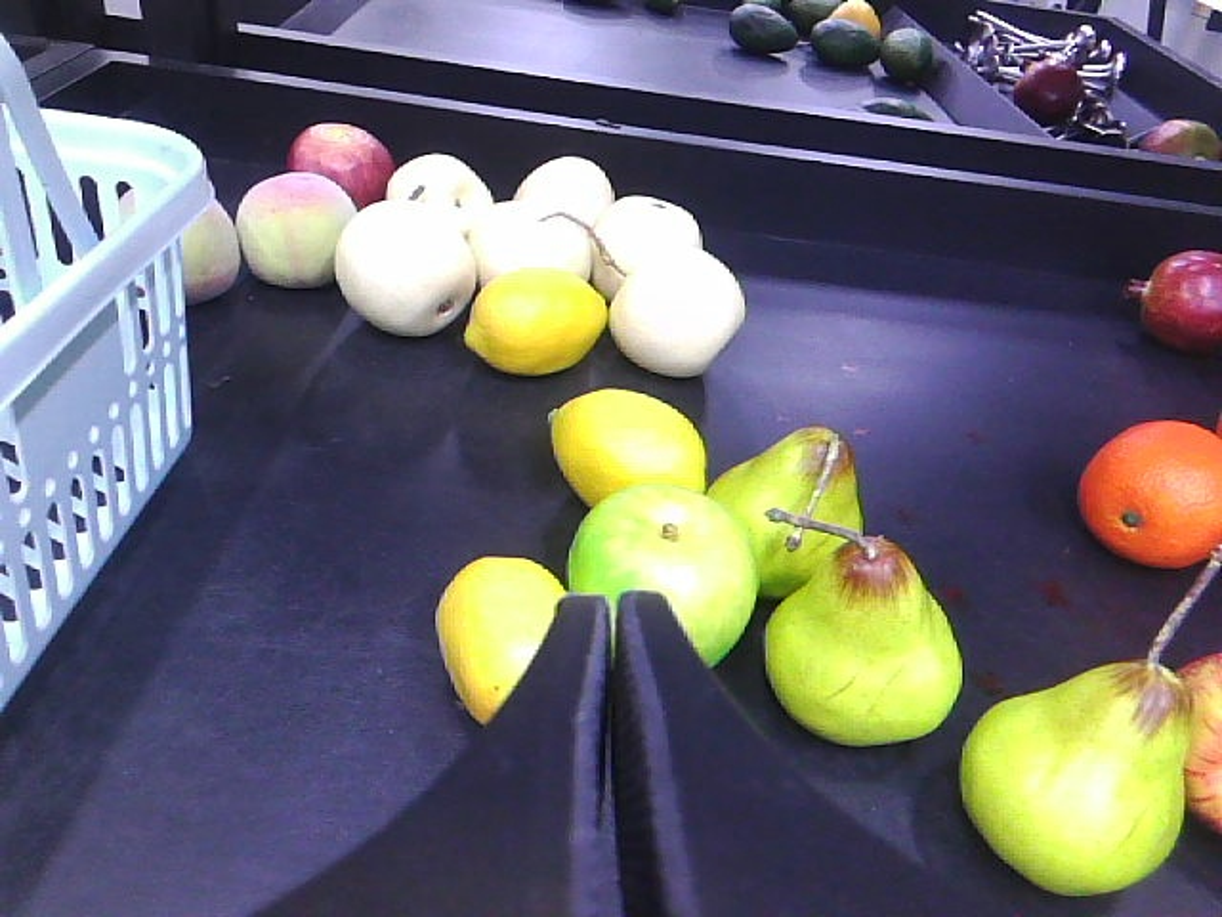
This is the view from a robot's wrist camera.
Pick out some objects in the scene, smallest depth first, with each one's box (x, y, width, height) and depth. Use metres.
green pear: [960, 548, 262, 348]; 0.327 m
yellow lemon: [435, 556, 130, 168]; 0.361 m
green pear: [766, 537, 196, 210]; 0.362 m
white plastic basket: [0, 36, 212, 673]; 0.370 m
red apple: [1178, 651, 44, 182]; 0.375 m
black tray: [0, 52, 1222, 865]; 0.380 m
green apple: [567, 483, 191, 184]; 0.381 m
green pear: [706, 426, 157, 172]; 0.417 m
yellow lemon: [550, 388, 156, 118]; 0.458 m
orange fruit: [1077, 420, 145, 149]; 0.484 m
yellow lemon: [464, 267, 143, 109]; 0.555 m
white round fruit: [336, 201, 141, 135]; 0.566 m
white round fruit: [609, 248, 136, 130]; 0.570 m
peach: [235, 172, 122, 116]; 0.605 m
white round fruit: [468, 201, 122, 84]; 0.609 m
white round fruit: [590, 195, 113, 105]; 0.641 m
white round fruit: [386, 153, 109, 76]; 0.656 m
white round fruit: [514, 155, 101, 70]; 0.678 m
red apple: [286, 122, 109, 86]; 0.681 m

